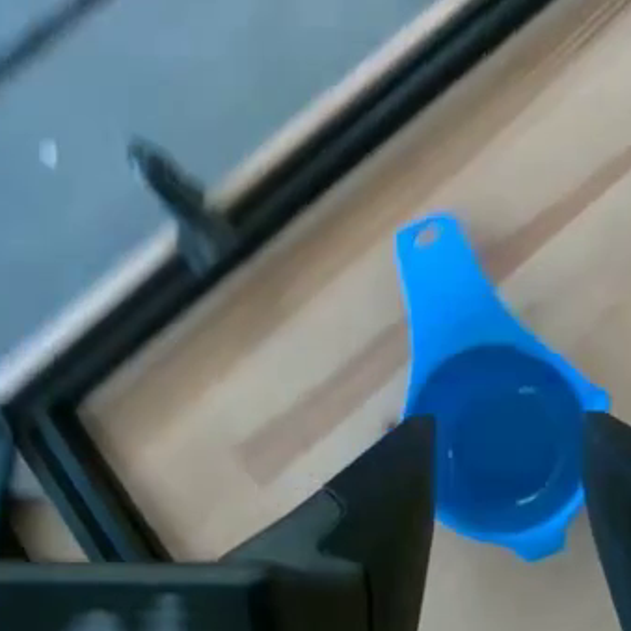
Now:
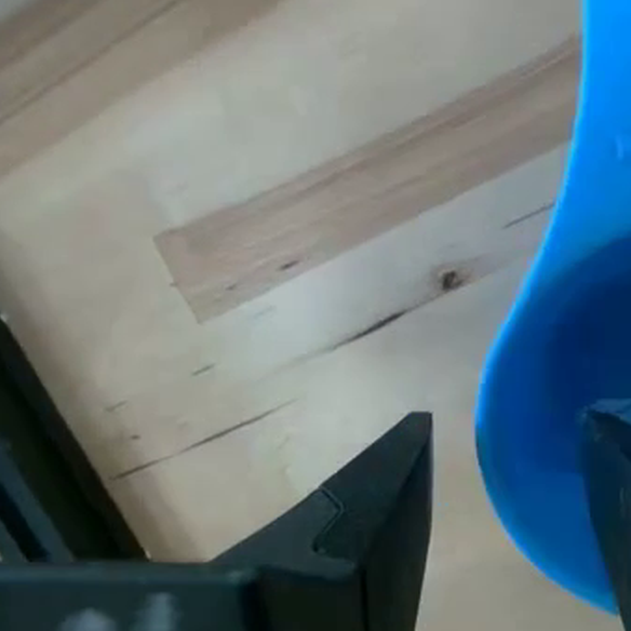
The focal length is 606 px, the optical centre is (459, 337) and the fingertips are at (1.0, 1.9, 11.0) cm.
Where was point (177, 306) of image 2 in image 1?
[248, 482]
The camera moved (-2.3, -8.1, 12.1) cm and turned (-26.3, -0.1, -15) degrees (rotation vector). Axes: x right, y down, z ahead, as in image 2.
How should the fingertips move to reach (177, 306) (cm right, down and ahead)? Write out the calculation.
In image 1: (248, 482)
Lens distortion: small
With the camera's turn undone = (248, 482) rotated by (26.3, 0.1, 15) degrees = (252, 141)
Disparity in y = 141 − 306 = -165 px
Pixels from centre = 141 − 337 = -196 px
Depth = (focal length × move down − pixels from centre × move ahead) ÷ disparity = (606 × (-8.1) − (-196) × 12.1) ÷ (-165) = (-4908.6 − (-2371.6)) ÷ (-165) = -2537 ÷ (-165) = 15.4 cm
Right of the camera = (x − centre x) × depth ÷ focal length = (177 − 459) × 15.4 ÷ 606 = -7.2 cm
Down from the camera = (y − centre y) × depth ÷ focal length = (306 − 337) × 15.4 ÷ 606 = -0.8 cm
Offset = (right, down, depth) − fingertips = (-7.2, -0.8, 15.4) − (1.0, 1.9, 11.0) = (-8.2, -2.7, 4.4) cm
Is that point where the fingertips would close? no
